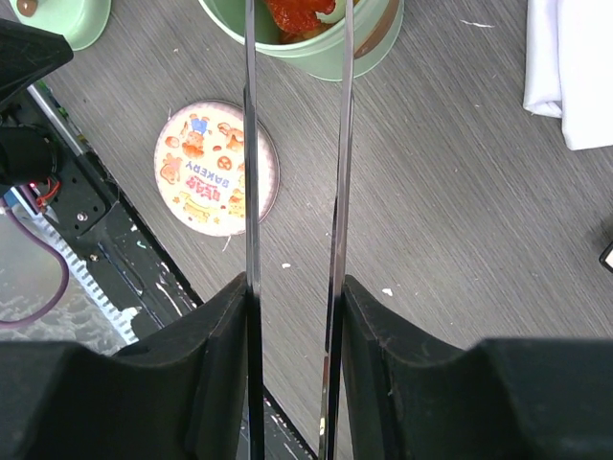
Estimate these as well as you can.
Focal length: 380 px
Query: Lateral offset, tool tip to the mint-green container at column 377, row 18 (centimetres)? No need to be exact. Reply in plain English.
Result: With respect to the gripper tips, the lateral displacement of the mint-green container at column 377, row 18 is 5 cm to the right.
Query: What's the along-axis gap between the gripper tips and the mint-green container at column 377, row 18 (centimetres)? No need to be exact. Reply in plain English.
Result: Along the gripper's pointing direction, the mint-green container at column 377, row 18 lies ahead of the fingertips by 15 cm.
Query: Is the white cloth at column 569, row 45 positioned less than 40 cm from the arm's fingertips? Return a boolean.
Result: True
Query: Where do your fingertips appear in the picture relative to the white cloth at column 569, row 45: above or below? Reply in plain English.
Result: The fingertips appear below the white cloth at column 569, row 45 in the picture.
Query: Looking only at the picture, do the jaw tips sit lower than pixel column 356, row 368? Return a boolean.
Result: False.
